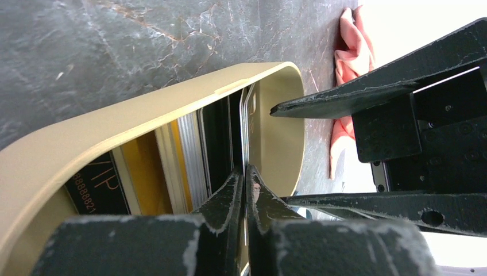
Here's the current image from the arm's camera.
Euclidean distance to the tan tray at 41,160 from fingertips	10.0 centimeters
